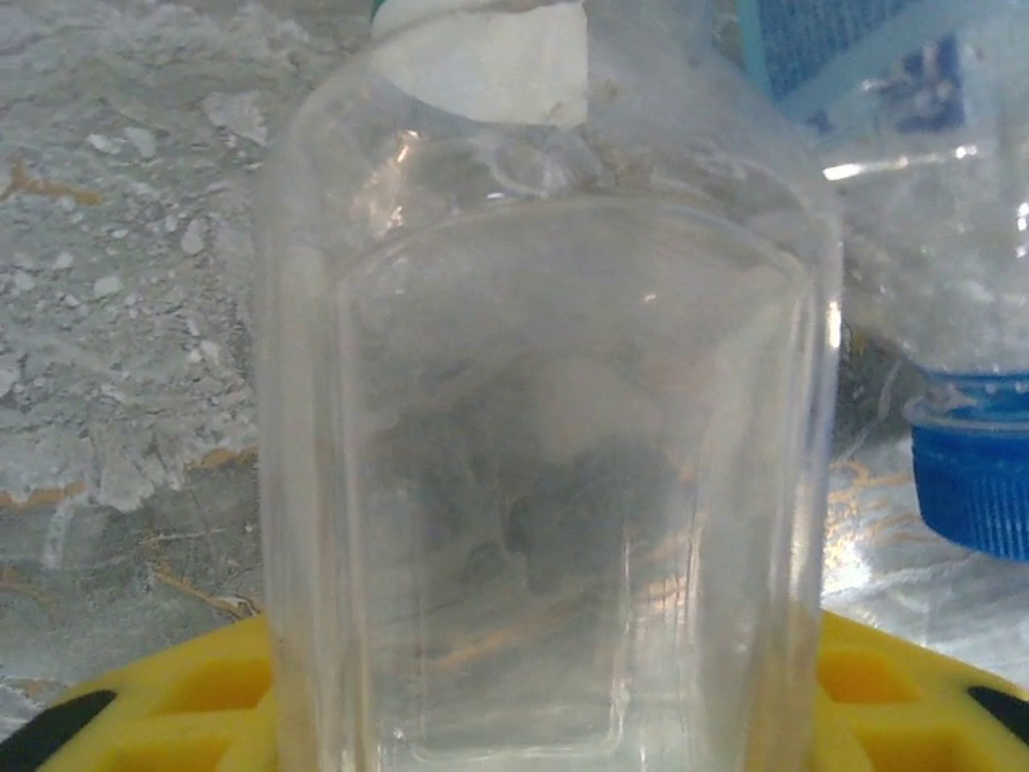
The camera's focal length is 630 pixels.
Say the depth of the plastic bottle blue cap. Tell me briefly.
Close to 87 mm.
